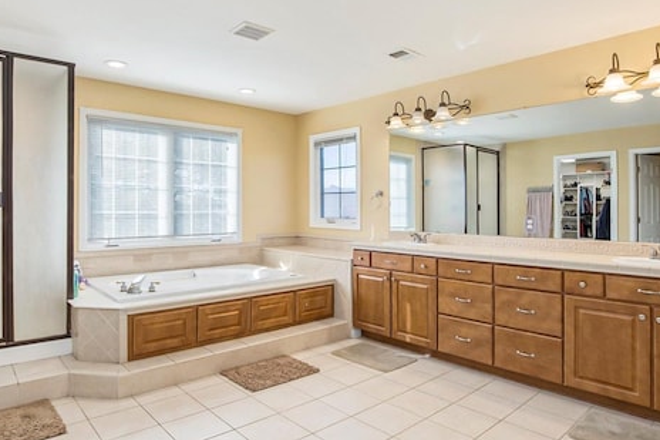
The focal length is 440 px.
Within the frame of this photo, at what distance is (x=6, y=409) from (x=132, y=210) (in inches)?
81.3

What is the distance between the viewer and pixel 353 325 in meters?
4.44

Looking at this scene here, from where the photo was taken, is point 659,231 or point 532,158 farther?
point 532,158

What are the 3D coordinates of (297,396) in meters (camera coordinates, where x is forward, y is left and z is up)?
(3.07, 0.23, -1.22)

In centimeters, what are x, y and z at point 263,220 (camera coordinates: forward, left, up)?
(539, 83, 0)

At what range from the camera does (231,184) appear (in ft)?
16.8

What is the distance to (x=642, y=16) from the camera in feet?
9.39

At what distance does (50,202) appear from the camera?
330 centimetres

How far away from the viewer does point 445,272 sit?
3.70 meters

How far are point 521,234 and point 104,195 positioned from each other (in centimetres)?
381

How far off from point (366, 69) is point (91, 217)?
2.90 metres

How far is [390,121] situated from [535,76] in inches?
54.4

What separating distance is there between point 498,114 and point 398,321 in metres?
2.00

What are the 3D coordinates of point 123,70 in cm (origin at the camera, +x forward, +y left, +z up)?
(377, 186, 134)

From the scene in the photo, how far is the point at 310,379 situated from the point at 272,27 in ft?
8.44

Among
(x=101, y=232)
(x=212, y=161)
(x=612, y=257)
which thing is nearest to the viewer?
(x=612, y=257)

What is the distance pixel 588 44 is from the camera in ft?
10.8

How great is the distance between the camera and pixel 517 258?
10.8 feet

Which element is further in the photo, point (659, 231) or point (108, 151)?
point (108, 151)

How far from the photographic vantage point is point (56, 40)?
3034 millimetres

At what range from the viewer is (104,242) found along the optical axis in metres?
4.12

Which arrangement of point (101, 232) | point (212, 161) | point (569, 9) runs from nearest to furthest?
point (569, 9) → point (101, 232) → point (212, 161)

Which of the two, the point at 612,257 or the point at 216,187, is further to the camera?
the point at 216,187
